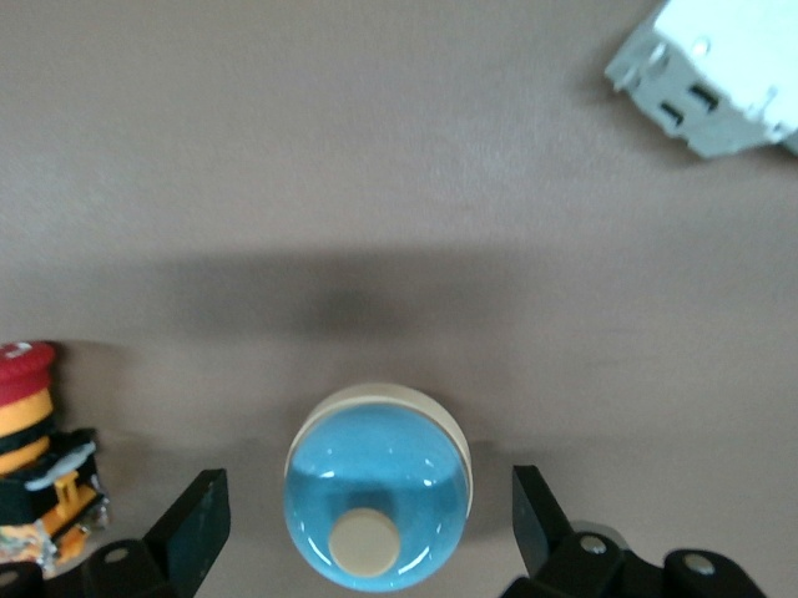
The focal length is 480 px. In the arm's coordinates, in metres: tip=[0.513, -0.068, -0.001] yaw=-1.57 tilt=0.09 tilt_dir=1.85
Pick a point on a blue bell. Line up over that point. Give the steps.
Blue bell: at (378, 486)
Spot straight below the gripper: (369, 476)
Offset right in the image ≈ 0.007 m
Offset up in the image ≈ 0.011 m (measured parallel to the ground, though from here the point appears below the landing spot)
Image right, in the arm's axes = (cos(yaw), sin(yaw)) = (cos(-1.57), sin(-1.57)) = (0.001, -1.000)
Image up, in the arm's axes = (-sin(yaw), cos(yaw)) = (1.000, 0.001)
Move = offset right · image right + offset up · image up = 0.007 · (0.001, -1.000) + 0.011 · (1.000, 0.001) = (0.011, -0.007) m
Goal = tip + move = (0.513, -0.068) + (0.011, -0.007) = (0.524, -0.075) m
Distance to move = √(0.011² + (-0.007)²) = 0.013 m
Lined up before the move (within 0.02 m)? 0.013 < 0.02, so yes
